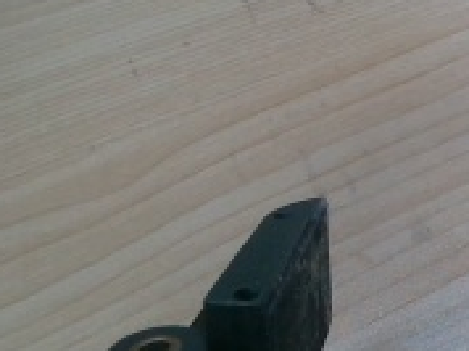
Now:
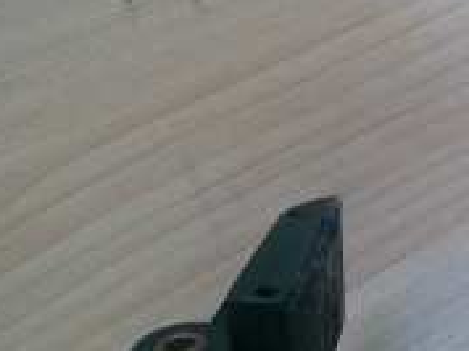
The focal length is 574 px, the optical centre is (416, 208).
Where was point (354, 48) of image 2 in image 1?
[460, 50]
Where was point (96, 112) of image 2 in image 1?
[217, 99]
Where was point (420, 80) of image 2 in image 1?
out of view
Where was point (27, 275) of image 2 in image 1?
[154, 245]
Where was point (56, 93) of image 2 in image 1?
[181, 81]
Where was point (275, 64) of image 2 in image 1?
[384, 62]
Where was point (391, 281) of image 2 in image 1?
out of view
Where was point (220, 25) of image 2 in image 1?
[332, 23]
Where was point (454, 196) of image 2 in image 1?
out of view
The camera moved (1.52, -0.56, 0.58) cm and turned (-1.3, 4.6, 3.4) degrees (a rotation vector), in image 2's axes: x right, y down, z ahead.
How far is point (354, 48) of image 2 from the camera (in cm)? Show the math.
In image 1: (460, 50)
Lens distortion: small
Without the rotation = (460, 50) rotated by (1.3, -4.6, -3.4) degrees = (404, 35)
Shift in x = 404 − 354 = 50 px
Pixels from centre = 404 − 416 = -12 px
Depth = (focal length × move right − pixels from centre × move ahead) ÷ shift = (574 × 1.52 − (-12) × 0.58) ÷ 50 = (872.48 − (-6.96)) ÷ 50 = 879.44 ÷ 50 = 17.6 cm
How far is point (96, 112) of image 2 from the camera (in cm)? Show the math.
In image 1: (217, 99)
Lens distortion: small
Without the rotation = (217, 99) rotated by (1.3, -4.6, -3.4) degrees = (156, 96)
Shift in x = 156 − 96 = 60 px
Pixels from centre = 156 − 416 = -260 px
Depth = (focal length × move right − pixels from centre × move ahead) ÷ shift = (574 × 1.52 − (-260) × 0.58) ÷ 60 = (872.48 − (-150.8)) ÷ 60 = 1023.28 ÷ 60 = 17.1 cm
